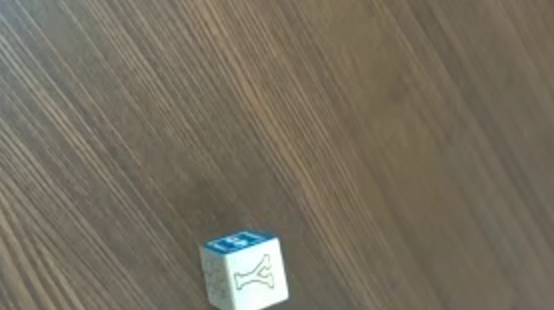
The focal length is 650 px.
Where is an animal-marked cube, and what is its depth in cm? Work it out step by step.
Pixel: (247, 285)
Opposite edges: (206, 280), (283, 265)
Span in pixels = √((283 - 206)² + (280 - 265)²) = 78 px
Physical span ≈ 3.7 cm
Distance = focal length × physical span / span in pixels = 650 × 3.7 / 78 = 30.8 cm
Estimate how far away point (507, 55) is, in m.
0.42
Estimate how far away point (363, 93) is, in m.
0.37
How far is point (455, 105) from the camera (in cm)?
39.9
